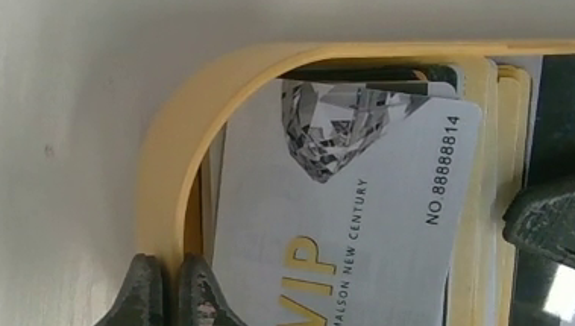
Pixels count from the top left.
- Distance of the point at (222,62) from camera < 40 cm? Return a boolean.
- True
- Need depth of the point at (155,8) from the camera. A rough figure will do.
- About 17 cm.
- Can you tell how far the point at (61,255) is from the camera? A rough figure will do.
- About 17 cm.
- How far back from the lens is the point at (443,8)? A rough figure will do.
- About 21 cm.
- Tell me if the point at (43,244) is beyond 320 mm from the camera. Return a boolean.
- False
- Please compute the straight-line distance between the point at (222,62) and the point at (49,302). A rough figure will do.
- About 8 cm.
